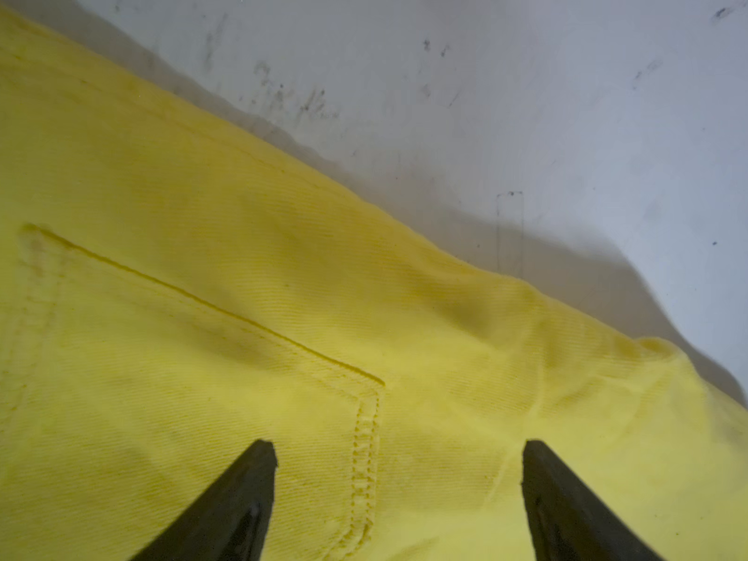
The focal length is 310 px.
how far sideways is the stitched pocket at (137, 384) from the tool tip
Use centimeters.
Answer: It's 9.0 cm to the left.
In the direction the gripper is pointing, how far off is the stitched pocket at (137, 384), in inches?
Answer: 0.7 in forward.
